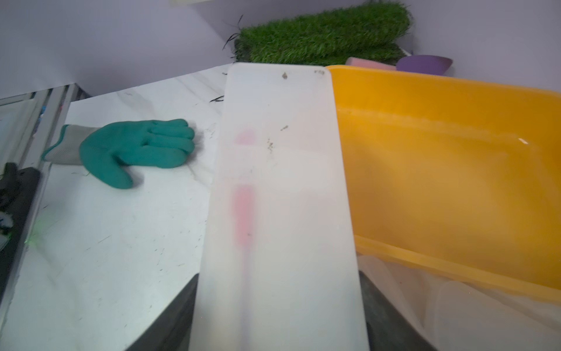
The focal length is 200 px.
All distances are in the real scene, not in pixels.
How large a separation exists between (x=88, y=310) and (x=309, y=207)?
0.261 metres

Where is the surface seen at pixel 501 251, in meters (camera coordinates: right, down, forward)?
(0.250, 0.083, 0.218)

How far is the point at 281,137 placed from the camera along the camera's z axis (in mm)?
112

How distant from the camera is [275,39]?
13.75 inches

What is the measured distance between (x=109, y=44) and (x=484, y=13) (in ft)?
2.294

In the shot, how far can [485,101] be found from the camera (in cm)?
28.5

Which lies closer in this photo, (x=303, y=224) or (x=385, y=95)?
(x=303, y=224)

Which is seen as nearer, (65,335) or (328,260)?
(328,260)

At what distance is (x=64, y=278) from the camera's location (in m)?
0.217

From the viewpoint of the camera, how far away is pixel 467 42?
1.226 ft

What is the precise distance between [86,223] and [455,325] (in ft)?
1.381

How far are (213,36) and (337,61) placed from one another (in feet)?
0.878

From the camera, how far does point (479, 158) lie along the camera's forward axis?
0.943ft

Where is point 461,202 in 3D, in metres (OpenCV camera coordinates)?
(0.237, 0.037, 0.252)

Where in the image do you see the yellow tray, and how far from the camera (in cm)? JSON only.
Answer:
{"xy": [455, 170], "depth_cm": 27.8}

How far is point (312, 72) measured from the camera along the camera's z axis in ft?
0.459

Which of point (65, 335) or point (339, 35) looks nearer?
point (65, 335)

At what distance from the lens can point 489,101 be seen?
0.932 feet
